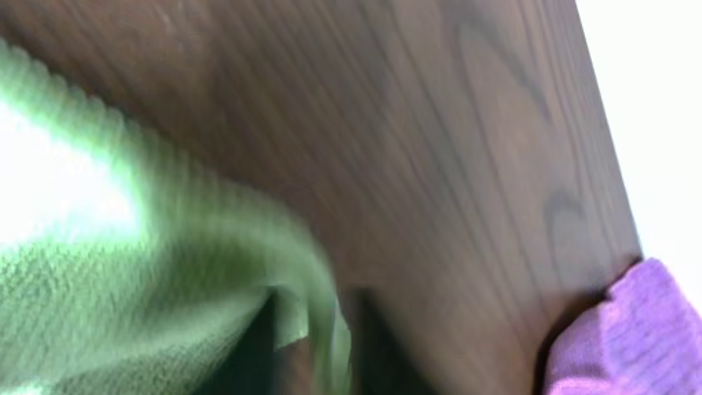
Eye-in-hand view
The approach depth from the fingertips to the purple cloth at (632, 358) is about 11.6cm.
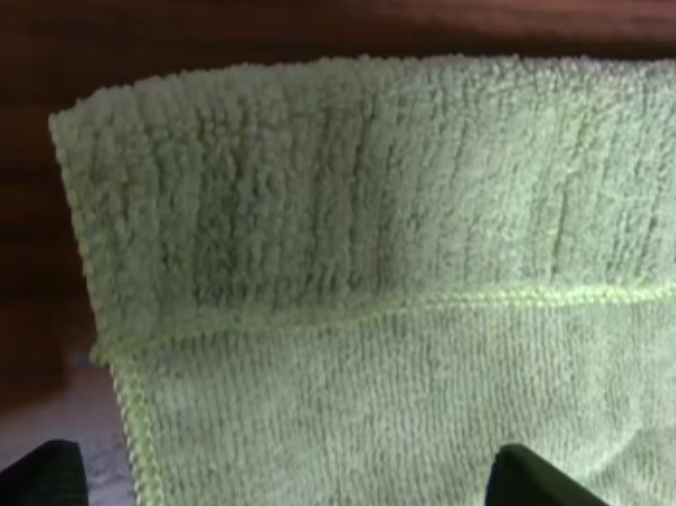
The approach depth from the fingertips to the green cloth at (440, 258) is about 4.0cm.
